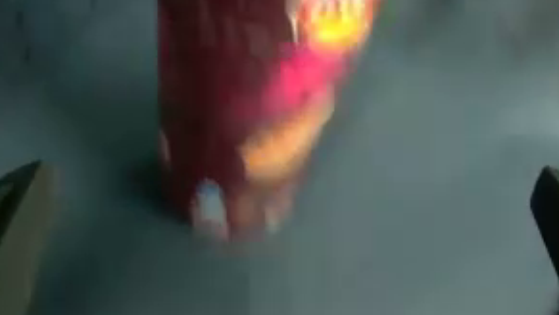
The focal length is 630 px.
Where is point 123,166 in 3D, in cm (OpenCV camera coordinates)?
(-7.7, 0.5, 30.8)

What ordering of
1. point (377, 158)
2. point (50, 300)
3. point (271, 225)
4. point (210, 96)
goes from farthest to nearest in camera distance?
point (377, 158) → point (271, 225) → point (50, 300) → point (210, 96)

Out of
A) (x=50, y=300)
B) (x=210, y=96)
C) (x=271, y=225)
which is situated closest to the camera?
(x=210, y=96)

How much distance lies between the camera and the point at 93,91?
32.6cm

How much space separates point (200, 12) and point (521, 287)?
21.6 centimetres

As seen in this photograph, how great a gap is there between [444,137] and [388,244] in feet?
0.244

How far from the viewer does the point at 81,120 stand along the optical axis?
1.039ft

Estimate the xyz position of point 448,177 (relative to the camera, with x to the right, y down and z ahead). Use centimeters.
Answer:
(8.7, 1.1, 33.1)

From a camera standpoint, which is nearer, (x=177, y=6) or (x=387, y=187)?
(x=177, y=6)

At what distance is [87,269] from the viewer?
0.278 metres

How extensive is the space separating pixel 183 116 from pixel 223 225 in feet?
0.243

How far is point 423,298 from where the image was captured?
0.964ft

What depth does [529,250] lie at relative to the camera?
1.031ft

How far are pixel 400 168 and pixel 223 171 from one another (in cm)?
13.0

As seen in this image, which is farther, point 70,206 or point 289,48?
point 70,206

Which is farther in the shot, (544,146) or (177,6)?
(544,146)

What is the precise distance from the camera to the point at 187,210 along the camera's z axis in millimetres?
273

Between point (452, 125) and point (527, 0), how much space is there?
115 millimetres

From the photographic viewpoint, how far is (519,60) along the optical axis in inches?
14.97

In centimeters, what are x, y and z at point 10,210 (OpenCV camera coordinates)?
(-4.6, 0.9, 10.5)

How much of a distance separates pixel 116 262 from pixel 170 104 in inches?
4.00

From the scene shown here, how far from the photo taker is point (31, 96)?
31.9 cm

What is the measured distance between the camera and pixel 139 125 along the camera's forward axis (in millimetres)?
321
